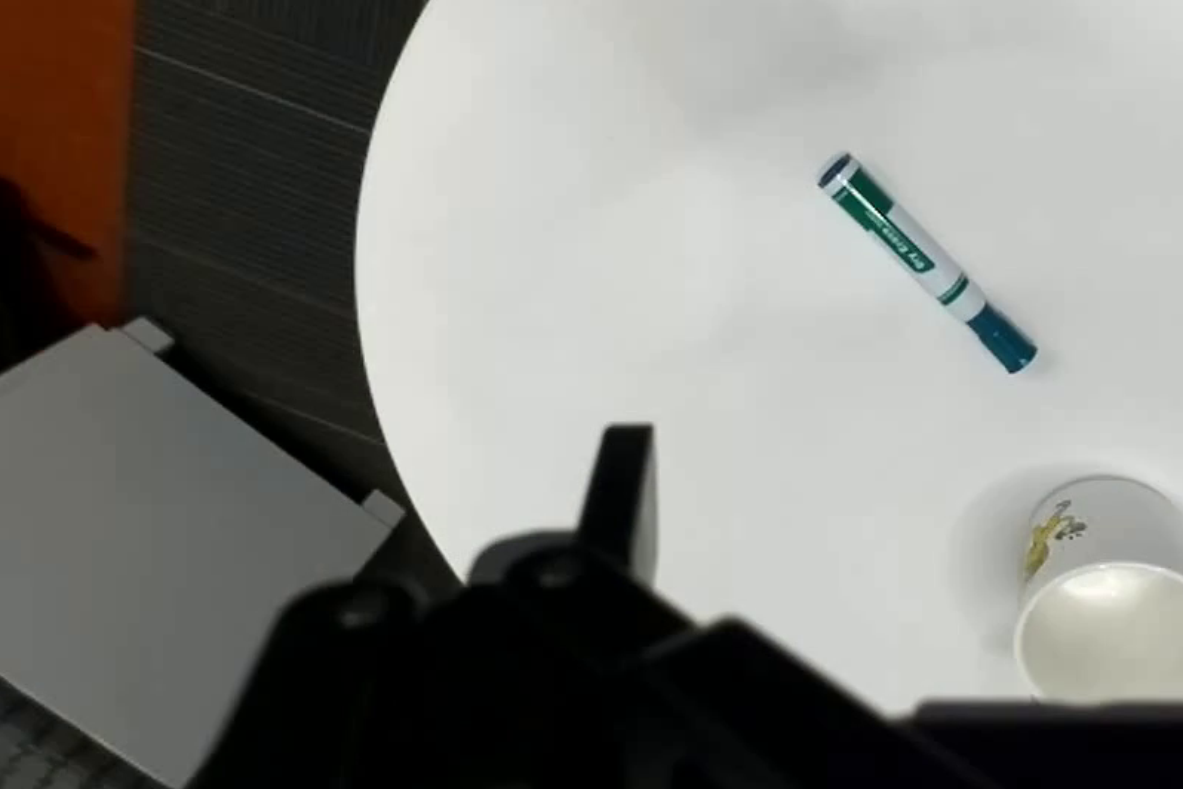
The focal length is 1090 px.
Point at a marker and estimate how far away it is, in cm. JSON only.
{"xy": [847, 180], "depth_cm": 50.9}
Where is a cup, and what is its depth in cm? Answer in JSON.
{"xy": [1124, 625], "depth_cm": 54.9}
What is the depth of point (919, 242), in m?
0.518
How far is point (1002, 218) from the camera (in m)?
0.509
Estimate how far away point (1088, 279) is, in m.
0.514
